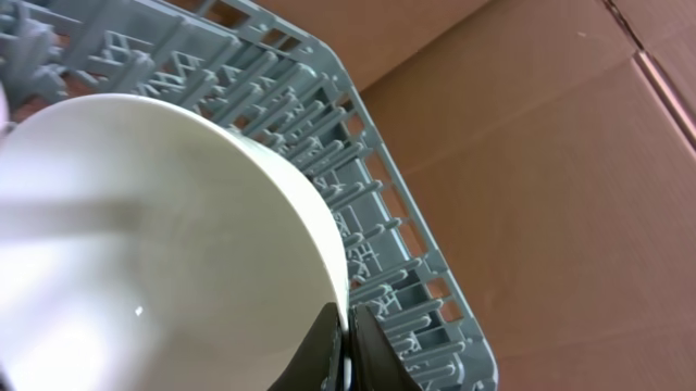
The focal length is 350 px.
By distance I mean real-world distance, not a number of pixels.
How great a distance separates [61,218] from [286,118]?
36.2cm

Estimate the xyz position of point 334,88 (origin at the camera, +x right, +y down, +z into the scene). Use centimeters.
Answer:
(-1.5, -15.0, 50.4)

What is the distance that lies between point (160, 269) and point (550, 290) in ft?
2.036

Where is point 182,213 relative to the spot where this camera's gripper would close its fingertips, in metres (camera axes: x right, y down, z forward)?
(-0.065, -0.027, 0.047)

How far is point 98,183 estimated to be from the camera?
0.124 m

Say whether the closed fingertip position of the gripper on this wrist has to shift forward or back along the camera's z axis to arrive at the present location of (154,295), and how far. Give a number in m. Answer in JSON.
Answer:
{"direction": "forward", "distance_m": 0.051}

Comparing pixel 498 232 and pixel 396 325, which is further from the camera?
pixel 498 232

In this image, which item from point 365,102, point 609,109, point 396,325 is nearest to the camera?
point 396,325

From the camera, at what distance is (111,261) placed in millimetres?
139

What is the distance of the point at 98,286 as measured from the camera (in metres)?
0.136

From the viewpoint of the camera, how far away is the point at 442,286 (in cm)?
45.1

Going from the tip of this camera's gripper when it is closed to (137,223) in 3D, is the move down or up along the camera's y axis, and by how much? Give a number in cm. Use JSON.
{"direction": "up", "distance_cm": 2.3}

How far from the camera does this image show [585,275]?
0.562 m

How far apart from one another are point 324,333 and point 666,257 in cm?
65.7

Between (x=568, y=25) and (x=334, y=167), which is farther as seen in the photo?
(x=568, y=25)

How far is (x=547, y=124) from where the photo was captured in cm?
58.9

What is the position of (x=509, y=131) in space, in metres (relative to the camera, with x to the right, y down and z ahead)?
(0.290, -0.109, 0.618)

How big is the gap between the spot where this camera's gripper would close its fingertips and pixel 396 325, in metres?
0.389

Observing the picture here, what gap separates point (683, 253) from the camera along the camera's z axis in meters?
0.510

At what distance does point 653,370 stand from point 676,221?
234mm

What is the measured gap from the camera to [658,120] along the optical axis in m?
0.517

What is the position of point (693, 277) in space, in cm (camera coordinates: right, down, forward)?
(50.5, 12.2, 50.8)

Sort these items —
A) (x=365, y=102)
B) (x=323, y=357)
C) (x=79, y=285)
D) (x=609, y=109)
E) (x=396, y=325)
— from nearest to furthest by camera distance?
(x=323, y=357) → (x=79, y=285) → (x=396, y=325) → (x=609, y=109) → (x=365, y=102)

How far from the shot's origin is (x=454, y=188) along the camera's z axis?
66.6 cm

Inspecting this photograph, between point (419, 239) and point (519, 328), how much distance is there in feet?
0.976

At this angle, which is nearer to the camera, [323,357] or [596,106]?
[323,357]

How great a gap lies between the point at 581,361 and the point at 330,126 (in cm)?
55.5
